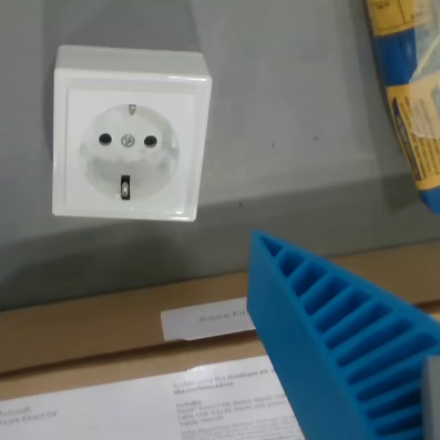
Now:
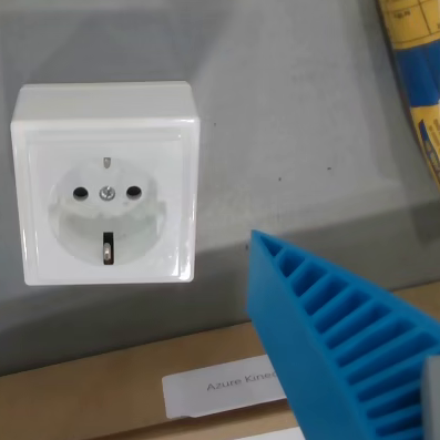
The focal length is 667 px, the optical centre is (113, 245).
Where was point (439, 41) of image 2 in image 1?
[412, 29]
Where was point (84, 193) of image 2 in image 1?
[108, 139]
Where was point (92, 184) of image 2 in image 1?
[115, 132]
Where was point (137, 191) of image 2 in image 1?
[154, 140]
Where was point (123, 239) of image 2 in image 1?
[138, 182]
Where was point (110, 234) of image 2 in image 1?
[127, 177]
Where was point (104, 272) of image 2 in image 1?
[121, 207]
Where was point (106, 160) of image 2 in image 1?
[132, 107]
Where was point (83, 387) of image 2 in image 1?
[90, 317]
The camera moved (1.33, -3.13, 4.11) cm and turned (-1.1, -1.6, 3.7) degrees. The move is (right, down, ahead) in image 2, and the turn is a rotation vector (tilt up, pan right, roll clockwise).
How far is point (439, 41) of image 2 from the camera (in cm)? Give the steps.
Same point in image 1: (412, 29)
Lens distortion: small
With the camera's turn undone = (412, 29) rotated by (1.1, 1.6, -3.7) degrees = (421, -8)
Parallax in y = -8 - 41 = -49 px
Pixels from centre = -8 - 245 = -253 px
Depth = (focal length · move down - pixels from centre · move ahead) / parallax = (667 · (-3.13) - (-253) · 4.11) / (-49) = (-2087.71 - (-1039.83)) / (-49) = -1047.88 / (-49) = 21.4 cm
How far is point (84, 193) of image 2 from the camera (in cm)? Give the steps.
Same point in image 1: (108, 139)
Lens distortion: small
With the camera's turn undone = (108, 139) rotated by (1.1, 1.6, -3.7) degrees = (119, 126)
Parallax in y = 126 - 193 = -67 px
Pixels from centre = 126 - 245 = -119 px
Depth = (focal length · move down - pixels from centre · move ahead) / parallax = (667 · (-3.13) - (-119) · 4.11) / (-67) = (-2087.71 - (-489.09)) / (-67) = -1598.62 / (-67) = 23.9 cm
